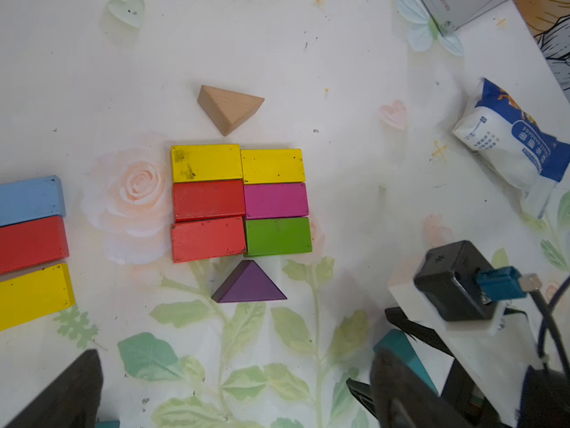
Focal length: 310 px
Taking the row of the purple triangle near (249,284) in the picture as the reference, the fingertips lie below it.
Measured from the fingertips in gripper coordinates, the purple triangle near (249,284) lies 7 mm to the right, 83 mm down and 126 mm forward.
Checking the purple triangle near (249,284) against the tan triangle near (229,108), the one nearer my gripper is the purple triangle.
